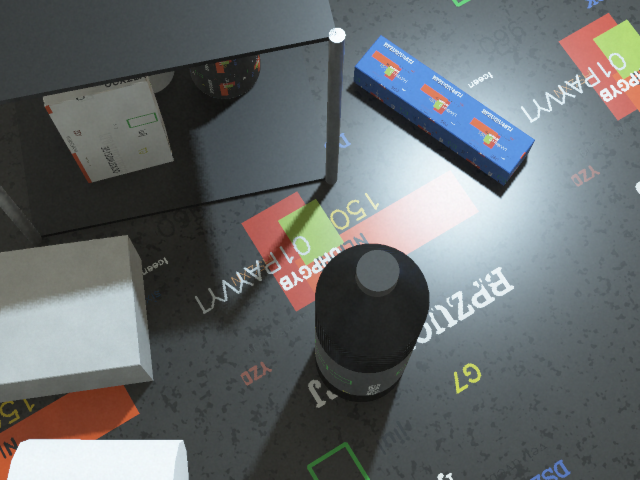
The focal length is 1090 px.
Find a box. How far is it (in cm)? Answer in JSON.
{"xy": [111, 127], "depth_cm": 99.4}
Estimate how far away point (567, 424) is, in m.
1.036
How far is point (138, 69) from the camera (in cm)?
80.6
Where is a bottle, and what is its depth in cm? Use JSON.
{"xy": [368, 320], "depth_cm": 79.2}
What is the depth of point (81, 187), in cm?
109.8
